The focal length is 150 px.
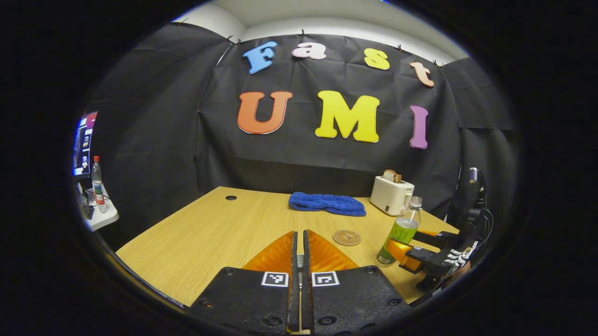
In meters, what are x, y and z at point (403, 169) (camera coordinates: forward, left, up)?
(0.687, -0.588, 0.013)

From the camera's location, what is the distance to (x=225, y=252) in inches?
10.80

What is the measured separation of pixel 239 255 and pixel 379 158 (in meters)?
0.760

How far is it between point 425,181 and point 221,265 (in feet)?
3.496

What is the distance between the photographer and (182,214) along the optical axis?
0.381 meters

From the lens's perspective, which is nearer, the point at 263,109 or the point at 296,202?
the point at 296,202

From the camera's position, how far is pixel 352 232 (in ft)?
1.381

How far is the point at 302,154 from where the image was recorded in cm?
73.6

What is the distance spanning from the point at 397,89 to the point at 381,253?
958mm

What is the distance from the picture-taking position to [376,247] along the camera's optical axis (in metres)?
0.335

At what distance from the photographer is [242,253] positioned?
0.944 ft

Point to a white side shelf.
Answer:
(102, 218)

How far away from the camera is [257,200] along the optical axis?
64.8cm

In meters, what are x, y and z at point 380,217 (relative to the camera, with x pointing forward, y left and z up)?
(0.525, -0.338, -0.219)

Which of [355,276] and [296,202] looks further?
[296,202]

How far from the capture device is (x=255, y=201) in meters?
0.634

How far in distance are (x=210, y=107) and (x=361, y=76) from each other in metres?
0.930

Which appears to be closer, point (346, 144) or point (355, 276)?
point (355, 276)
